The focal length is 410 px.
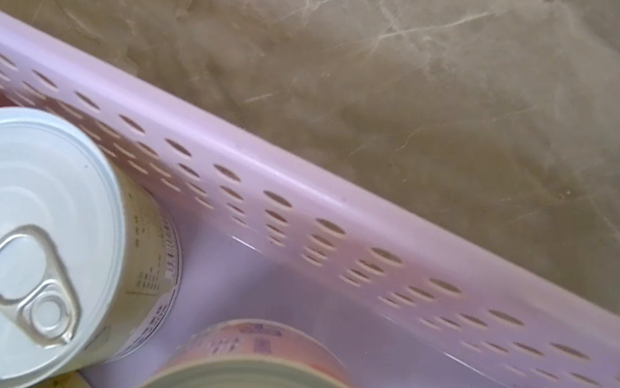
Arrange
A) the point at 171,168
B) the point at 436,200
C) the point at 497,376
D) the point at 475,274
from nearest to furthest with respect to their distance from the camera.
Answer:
the point at 475,274 < the point at 171,168 < the point at 497,376 < the point at 436,200

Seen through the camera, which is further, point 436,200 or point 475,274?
point 436,200

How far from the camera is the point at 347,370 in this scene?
161mm

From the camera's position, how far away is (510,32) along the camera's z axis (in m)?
0.208

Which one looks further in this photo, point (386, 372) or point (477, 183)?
point (477, 183)

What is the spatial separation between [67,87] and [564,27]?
0.208 meters

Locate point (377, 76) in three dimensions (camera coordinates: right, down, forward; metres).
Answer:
(0.028, -0.048, 0.196)

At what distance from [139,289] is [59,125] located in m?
0.051

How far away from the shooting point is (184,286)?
16.3 centimetres

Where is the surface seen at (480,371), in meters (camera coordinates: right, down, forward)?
(0.062, 0.063, 0.166)

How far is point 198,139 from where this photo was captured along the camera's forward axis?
0.096 metres

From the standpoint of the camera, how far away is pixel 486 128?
0.195m

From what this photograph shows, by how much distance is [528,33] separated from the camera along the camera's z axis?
0.683ft

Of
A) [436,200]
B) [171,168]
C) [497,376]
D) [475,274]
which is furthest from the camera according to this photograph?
[436,200]

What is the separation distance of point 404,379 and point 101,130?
0.139 meters

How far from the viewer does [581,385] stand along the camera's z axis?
0.125 metres

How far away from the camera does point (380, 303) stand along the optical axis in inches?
6.11

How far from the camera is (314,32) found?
199mm

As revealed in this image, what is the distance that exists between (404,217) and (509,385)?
105 millimetres

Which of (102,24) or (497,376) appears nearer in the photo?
(497,376)

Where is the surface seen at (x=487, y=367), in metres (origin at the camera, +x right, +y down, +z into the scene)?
(0.062, 0.059, 0.159)

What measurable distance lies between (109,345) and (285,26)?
0.150m

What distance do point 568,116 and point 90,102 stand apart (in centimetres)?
19.0
